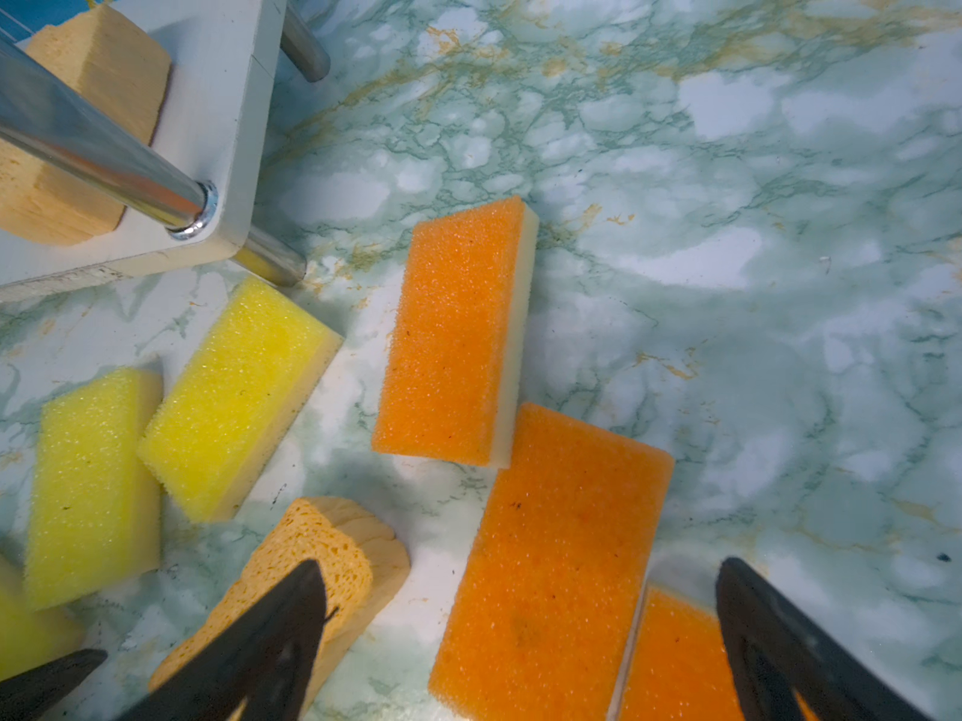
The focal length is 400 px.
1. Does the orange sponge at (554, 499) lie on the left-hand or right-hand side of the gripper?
Right
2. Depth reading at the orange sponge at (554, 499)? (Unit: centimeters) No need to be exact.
17 cm
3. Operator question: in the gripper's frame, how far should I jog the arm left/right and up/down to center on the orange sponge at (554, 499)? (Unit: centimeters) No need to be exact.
Right by 2 cm / down by 4 cm
